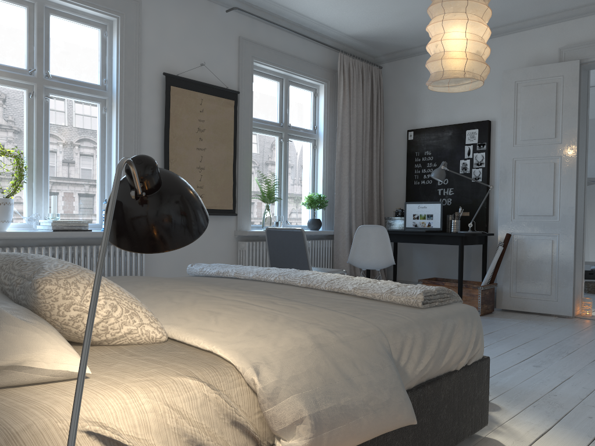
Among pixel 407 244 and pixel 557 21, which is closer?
pixel 557 21

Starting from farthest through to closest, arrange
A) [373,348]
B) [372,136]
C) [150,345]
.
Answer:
[372,136] > [373,348] > [150,345]

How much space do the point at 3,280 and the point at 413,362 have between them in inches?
46.6

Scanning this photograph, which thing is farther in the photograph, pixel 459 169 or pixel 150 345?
pixel 459 169

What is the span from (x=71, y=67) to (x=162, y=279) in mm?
2541

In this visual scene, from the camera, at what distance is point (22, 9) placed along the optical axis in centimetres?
350

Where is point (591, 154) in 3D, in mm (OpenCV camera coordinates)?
(4107, -1093, 7190)

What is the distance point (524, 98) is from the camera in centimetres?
491

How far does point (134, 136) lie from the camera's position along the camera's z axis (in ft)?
13.0

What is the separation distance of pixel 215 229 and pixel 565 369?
9.55 ft

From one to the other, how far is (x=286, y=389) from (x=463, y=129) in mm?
4847

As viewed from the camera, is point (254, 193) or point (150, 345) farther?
point (254, 193)

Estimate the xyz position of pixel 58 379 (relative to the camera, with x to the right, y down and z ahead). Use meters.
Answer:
(-0.46, 0.28, 0.99)

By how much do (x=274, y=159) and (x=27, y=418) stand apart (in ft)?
15.0

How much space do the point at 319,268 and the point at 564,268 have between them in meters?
2.31

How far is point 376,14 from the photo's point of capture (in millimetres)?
4888

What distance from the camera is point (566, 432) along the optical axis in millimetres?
2114

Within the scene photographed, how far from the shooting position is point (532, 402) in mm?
2457

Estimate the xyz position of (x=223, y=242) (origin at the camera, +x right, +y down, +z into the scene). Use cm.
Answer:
(-67, 9, 467)

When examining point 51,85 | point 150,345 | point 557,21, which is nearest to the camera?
point 150,345

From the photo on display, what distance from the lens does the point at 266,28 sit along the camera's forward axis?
4975 millimetres

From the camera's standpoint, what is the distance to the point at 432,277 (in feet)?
17.5

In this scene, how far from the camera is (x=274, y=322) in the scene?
1.43 metres
